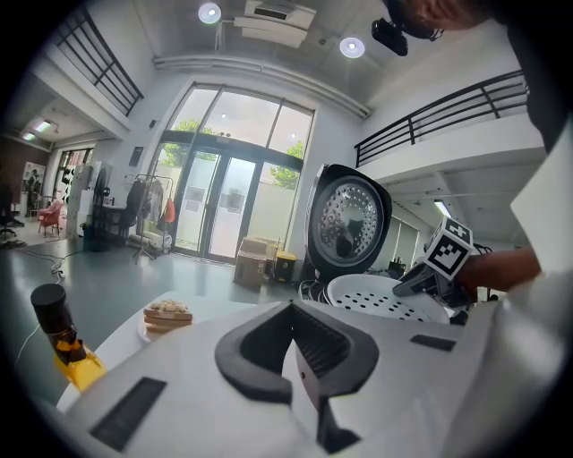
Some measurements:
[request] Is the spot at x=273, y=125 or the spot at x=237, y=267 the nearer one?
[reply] spot at x=237, y=267
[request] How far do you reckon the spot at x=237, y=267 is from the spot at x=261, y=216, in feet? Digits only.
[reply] 4.3
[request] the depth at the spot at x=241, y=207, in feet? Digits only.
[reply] 9.3
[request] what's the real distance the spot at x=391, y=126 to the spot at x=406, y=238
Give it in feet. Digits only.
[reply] 13.1
